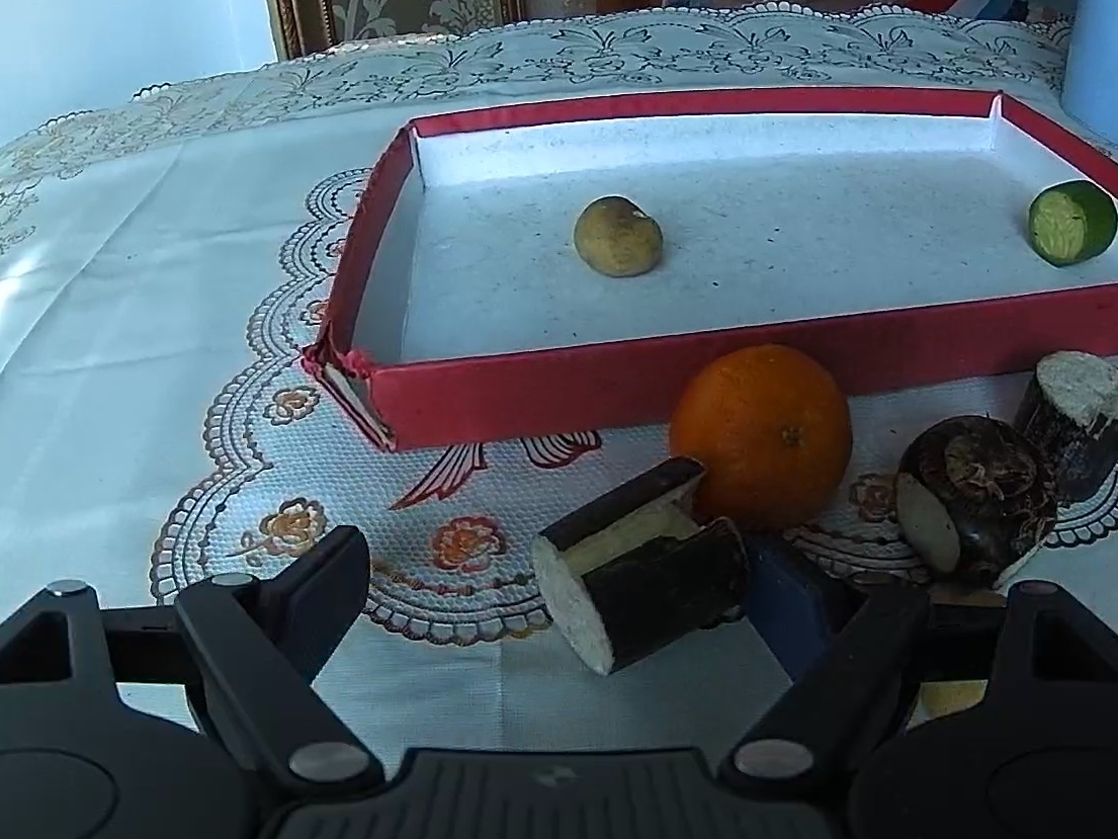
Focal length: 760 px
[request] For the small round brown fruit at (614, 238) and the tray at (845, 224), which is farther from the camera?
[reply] The tray
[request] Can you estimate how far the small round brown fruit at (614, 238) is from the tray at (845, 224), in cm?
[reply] 10.6 centimeters
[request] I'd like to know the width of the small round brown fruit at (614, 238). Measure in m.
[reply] 0.030 meters
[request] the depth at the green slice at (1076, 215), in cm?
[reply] 23.9 centimeters
